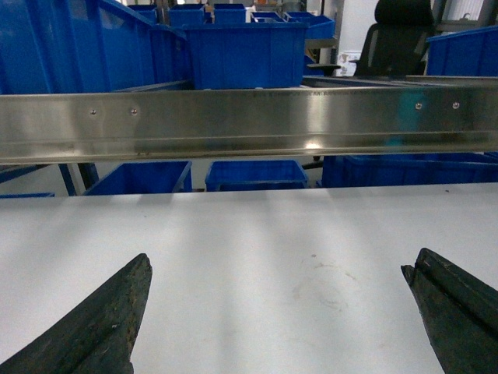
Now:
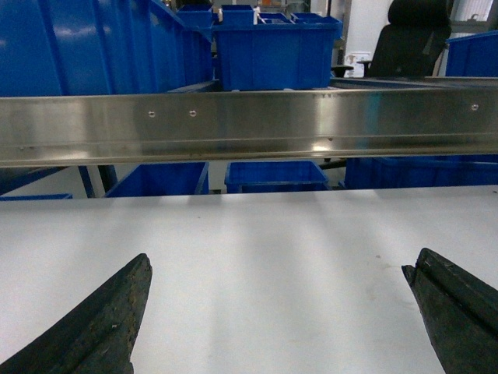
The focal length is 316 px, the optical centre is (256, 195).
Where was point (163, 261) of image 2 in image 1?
[99, 259]
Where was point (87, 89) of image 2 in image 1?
[27, 88]
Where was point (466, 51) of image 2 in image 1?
[445, 50]
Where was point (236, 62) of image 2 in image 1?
[207, 61]
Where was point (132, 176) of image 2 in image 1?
[114, 175]
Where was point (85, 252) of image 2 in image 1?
[25, 250]
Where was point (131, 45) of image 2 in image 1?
[72, 44]
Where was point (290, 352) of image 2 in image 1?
[201, 349]
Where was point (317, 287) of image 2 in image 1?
[245, 285]
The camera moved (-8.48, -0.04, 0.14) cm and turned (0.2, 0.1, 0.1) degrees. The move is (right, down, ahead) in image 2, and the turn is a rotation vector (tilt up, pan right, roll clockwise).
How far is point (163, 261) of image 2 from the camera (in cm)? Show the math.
Same point in image 1: (99, 259)
Lens distortion: small
Corrected for the turn = (99, 259) rotated by (-0.2, -0.1, -0.1) degrees = (98, 260)
Shift in x = 98 - 163 = -65 px
Pixels from centre = 98 - 256 = -158 px
Depth = (focal length × move right - pixels from centre × move ahead) / shift = (316 × (-8.48) - (-158) × 0.14) / (-65) = (-2679.68 - (-22.12)) / (-65) = -2657.56 / (-65) = 40.9 cm
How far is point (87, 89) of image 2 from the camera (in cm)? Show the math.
Same point in image 1: (27, 88)
Lens distortion: small
Corrected for the turn = (27, 88) rotated by (-0.2, -0.1, -0.1) degrees = (26, 89)
Shift in x = 26 - 87 = -61 px
Pixels from centre = 26 - 256 = -230 px
Depth = (focal length × move right - pixels from centre × move ahead) / shift = (316 × (-8.48) - (-230) × 0.14) / (-61) = (-2679.68 - (-32.2)) / (-61) = -2647.48 / (-61) = 43.4 cm
